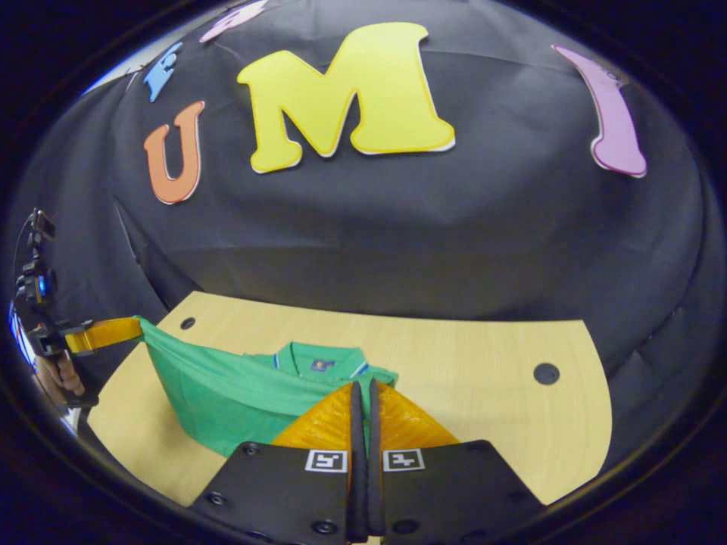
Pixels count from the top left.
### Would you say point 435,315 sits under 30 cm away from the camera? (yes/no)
no

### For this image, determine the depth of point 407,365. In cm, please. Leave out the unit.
38

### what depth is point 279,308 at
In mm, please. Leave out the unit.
565

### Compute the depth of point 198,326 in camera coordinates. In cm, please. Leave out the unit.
53

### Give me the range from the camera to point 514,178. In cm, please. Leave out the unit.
27

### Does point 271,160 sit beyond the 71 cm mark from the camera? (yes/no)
no

